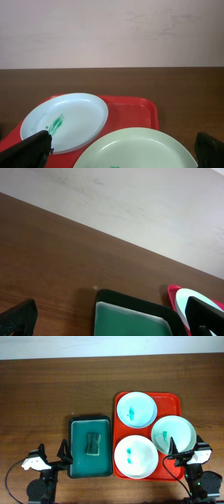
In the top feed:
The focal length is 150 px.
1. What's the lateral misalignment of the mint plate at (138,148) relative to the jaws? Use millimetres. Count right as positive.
28
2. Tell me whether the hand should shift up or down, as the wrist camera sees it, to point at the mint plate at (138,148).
down
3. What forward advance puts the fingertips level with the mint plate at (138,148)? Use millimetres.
129
